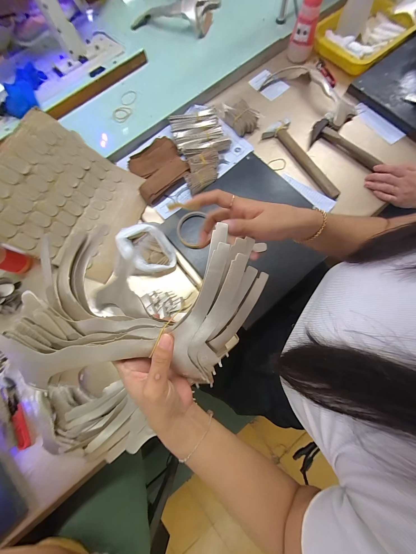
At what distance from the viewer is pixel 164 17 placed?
625 millimetres

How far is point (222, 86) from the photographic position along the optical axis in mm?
589

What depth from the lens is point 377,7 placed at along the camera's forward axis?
612mm

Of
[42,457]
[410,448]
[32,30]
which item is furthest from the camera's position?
[32,30]

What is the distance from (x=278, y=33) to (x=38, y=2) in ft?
2.050

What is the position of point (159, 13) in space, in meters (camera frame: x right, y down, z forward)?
(-0.141, -0.758, 0.624)

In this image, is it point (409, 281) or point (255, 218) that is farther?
point (255, 218)

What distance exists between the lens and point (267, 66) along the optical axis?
624mm

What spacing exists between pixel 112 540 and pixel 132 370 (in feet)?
1.745

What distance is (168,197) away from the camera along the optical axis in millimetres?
543

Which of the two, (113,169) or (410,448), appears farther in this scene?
(113,169)

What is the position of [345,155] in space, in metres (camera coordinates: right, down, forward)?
(0.349, -0.310, 0.550)

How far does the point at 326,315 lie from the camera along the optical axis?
0.843ft

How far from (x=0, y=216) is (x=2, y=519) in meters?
0.558

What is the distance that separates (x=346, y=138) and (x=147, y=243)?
1.864 ft

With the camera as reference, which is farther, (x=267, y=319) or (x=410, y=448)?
(x=267, y=319)

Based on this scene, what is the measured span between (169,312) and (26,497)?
42.7cm

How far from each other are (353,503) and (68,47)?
1015 millimetres

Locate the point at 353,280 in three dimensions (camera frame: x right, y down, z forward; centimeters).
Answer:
(16.9, 0.4, 25.2)

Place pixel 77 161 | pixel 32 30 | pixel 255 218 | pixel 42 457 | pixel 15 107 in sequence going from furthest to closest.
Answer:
pixel 32 30, pixel 15 107, pixel 77 161, pixel 42 457, pixel 255 218

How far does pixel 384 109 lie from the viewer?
566 millimetres

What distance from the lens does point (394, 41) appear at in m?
0.596

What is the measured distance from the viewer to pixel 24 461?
0.416 m
